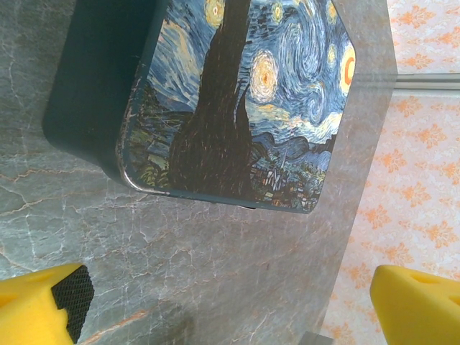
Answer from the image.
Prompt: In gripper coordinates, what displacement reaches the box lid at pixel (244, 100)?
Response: Right 6 millimetres, up 47 millimetres and forward 56 millimetres.

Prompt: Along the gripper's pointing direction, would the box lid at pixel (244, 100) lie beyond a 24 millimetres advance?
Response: Yes.

